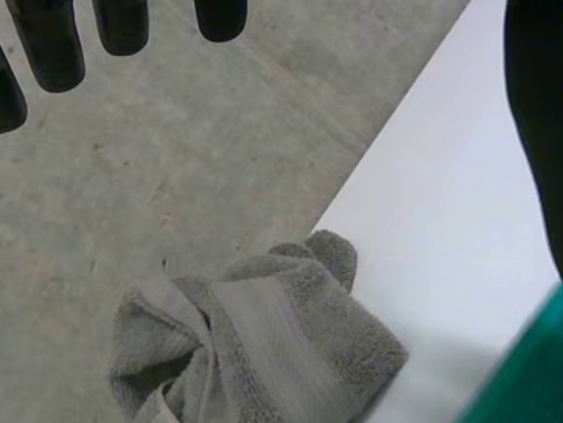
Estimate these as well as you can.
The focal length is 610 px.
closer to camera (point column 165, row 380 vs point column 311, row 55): Point column 165, row 380
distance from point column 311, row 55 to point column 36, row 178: 28.6 centimetres
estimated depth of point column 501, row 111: 42.6 centimetres
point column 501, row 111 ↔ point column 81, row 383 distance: 41.4 centimetres
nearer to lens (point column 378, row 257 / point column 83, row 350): Point column 378, row 257
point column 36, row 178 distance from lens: 52.9 centimetres
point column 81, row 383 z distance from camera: 53.7 centimetres
